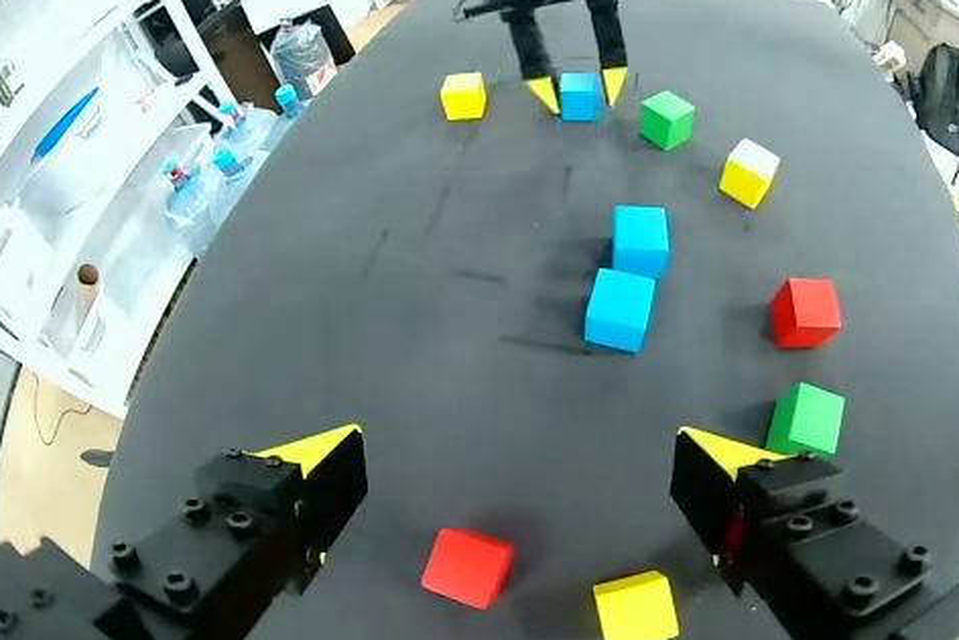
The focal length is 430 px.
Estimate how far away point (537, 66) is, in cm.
29.5
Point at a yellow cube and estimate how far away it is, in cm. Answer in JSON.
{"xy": [634, 604], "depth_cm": 13.0}
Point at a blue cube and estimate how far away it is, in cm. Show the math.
Location: (622, 297)
Endpoints: (610, 347), (628, 274)
Span in the image = √((628 - 610)² + (347 - 274)²) = 75 px
Physical span ≈ 3.8 cm
Depth = focal length · physical span / span in the image = 430 · 3.8 / 75 = 21.8 cm
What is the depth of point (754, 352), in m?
0.211
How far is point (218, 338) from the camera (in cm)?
25.9
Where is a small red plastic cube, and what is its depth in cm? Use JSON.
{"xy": [468, 567], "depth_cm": 14.7}
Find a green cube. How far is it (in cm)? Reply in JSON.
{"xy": [667, 114], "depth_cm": 27.9}
